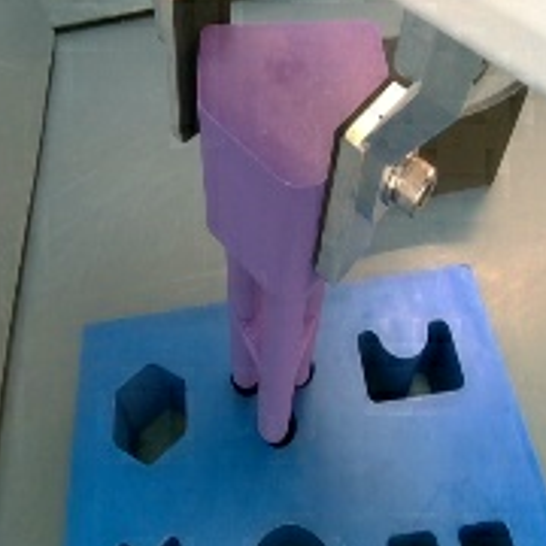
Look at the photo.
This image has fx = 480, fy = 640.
Relative to the camera, pixel (98, 201) sits at a depth of 15 inches.
In terms of distance to the camera, between pixel (247, 1) and pixel (298, 286) the larger belongs to pixel (247, 1).
In the depth comparison of pixel (16, 150) and pixel (89, 395), the closer one is pixel (89, 395).
Looking through the camera, pixel (65, 344) is about 13 inches away.
In camera coordinates, pixel (383, 253) has a depth of 14 inches.
